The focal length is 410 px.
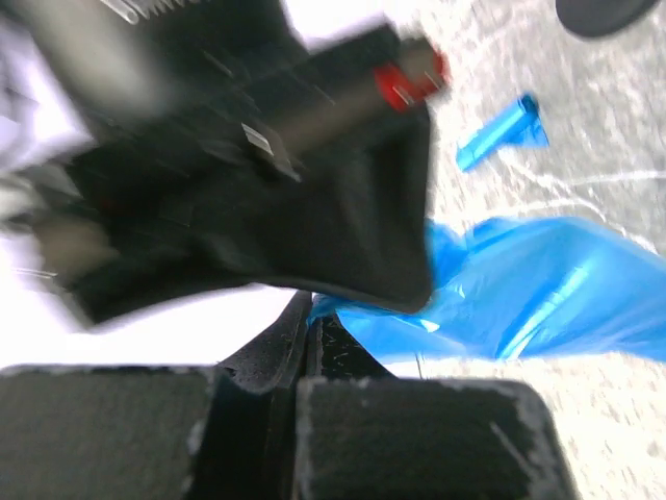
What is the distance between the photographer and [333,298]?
0.130m

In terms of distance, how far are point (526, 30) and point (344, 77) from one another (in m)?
0.503

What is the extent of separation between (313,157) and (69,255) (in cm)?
5.0

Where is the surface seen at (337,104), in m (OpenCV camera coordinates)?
(0.001, -0.031, 0.086)

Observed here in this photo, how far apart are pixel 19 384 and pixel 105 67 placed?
0.208 ft

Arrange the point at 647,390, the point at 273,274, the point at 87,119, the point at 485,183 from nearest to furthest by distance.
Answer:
the point at 87,119 → the point at 273,274 → the point at 647,390 → the point at 485,183

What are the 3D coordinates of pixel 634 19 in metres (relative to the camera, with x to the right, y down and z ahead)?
(0.275, -0.212, 0.367)

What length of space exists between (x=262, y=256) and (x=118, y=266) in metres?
0.034

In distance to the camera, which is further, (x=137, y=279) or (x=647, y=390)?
(x=647, y=390)

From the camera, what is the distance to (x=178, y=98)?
0.244 ft

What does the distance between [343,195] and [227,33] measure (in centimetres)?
5.2

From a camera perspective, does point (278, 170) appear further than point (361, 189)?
No

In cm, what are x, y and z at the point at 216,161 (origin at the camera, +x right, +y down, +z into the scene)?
(-2.4, -1.9, 8.6)

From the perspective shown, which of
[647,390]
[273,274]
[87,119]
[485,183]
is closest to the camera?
[87,119]

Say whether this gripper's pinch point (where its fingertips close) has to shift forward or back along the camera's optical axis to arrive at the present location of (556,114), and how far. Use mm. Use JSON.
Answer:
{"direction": "forward", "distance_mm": 294}

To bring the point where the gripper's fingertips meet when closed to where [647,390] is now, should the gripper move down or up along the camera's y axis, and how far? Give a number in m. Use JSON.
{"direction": "down", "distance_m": 0.109}

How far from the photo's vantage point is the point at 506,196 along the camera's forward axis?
1.667 ft

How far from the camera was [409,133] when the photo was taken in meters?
0.114

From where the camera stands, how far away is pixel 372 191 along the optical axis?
11.8cm

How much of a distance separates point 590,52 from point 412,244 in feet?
1.339

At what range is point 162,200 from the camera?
3.24 inches

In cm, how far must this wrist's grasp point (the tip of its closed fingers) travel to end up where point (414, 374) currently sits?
59.5

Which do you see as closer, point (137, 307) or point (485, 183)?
point (137, 307)

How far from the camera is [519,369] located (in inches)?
19.62

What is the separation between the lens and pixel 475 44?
54.6cm

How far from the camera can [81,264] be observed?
7.5cm

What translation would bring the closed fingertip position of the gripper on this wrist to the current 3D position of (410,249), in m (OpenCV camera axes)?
(0.033, -0.019, -0.009)
